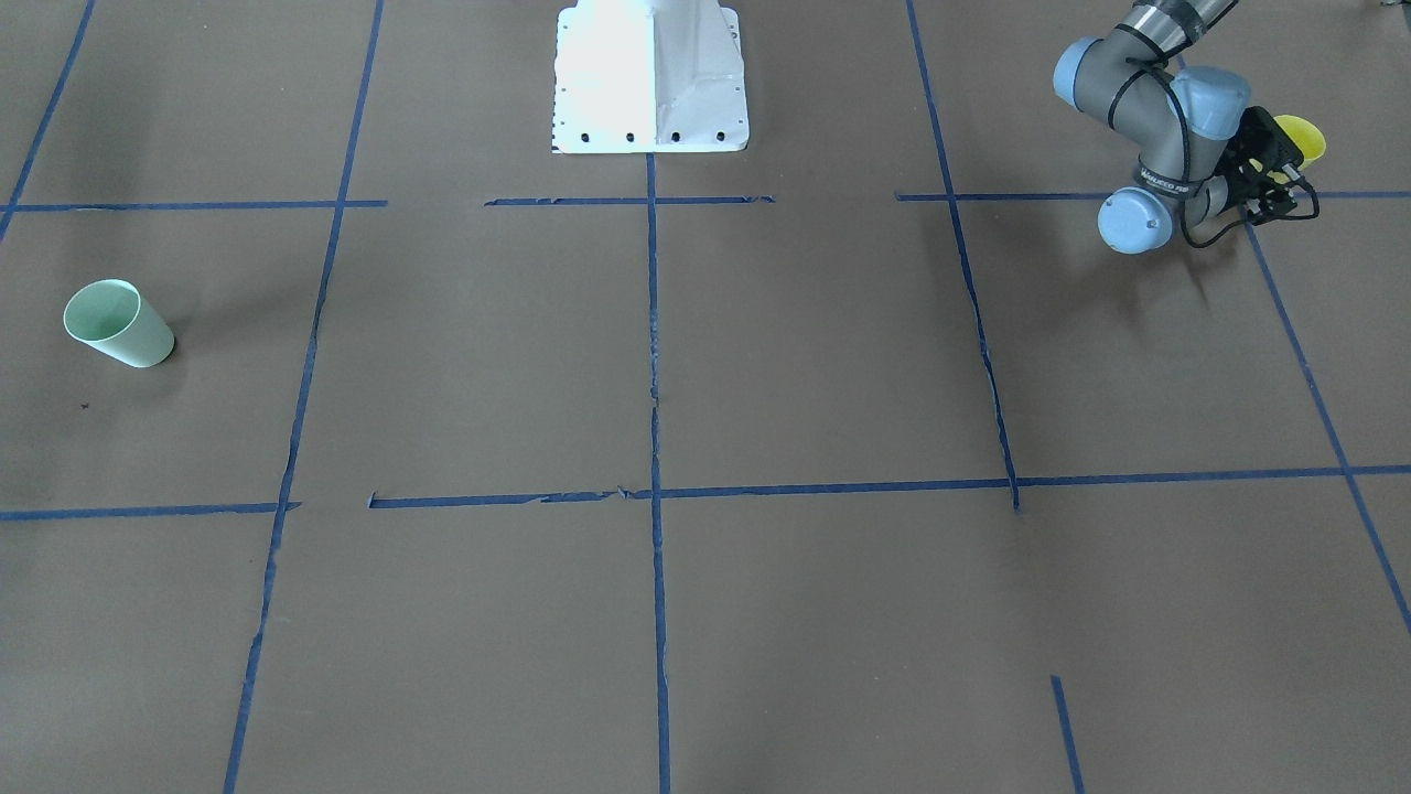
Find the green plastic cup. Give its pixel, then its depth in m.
(111, 315), 0.850 m
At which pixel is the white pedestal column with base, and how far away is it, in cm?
(631, 76), 100.0 cm
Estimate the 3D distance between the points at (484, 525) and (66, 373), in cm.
51.4
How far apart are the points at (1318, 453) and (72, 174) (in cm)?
156.3
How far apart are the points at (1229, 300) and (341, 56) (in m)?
1.24
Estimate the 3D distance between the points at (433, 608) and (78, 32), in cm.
99.0
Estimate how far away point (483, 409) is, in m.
0.87
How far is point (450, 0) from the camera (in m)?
1.13
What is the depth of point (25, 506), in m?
0.80
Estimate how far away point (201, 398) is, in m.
0.86
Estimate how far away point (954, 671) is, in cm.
77.2
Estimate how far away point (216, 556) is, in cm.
78.8
